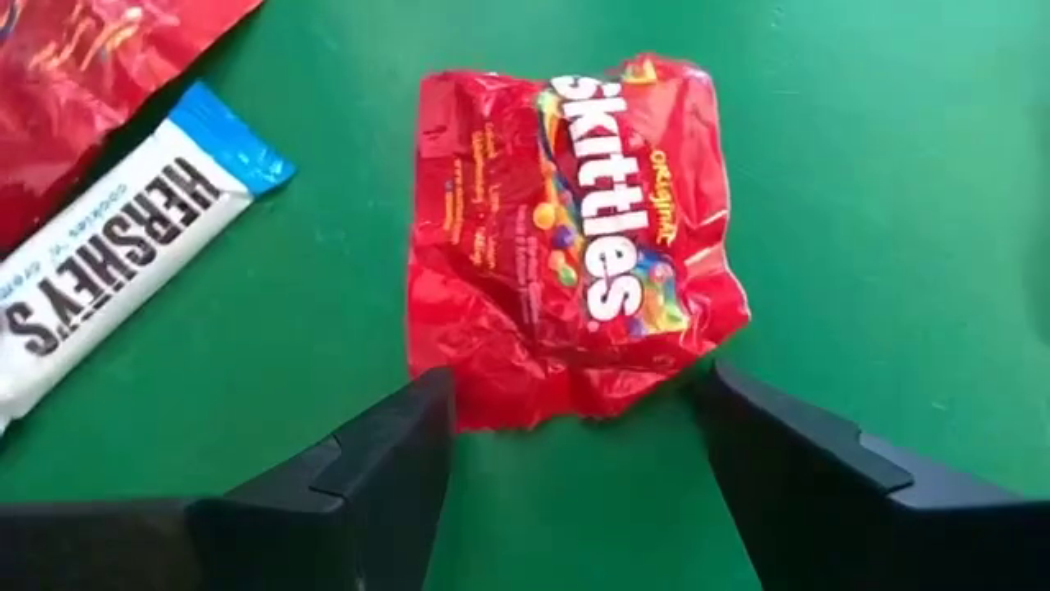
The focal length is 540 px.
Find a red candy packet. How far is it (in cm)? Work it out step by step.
Location: (576, 230)
Edge pixels: (557, 78), (584, 416)
Span in pixels = sqrt((584 - 557)^2 + (416 - 78)^2) = 339 px
Physical span: about 6.7 cm
Depth = focal length * physical span / span in pixels = 540 * 6.7 / 339 = 10.7 cm
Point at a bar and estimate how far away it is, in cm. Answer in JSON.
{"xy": [115, 263], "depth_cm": 11.2}
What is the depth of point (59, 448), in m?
0.11
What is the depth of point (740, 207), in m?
0.11
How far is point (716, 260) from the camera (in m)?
0.10
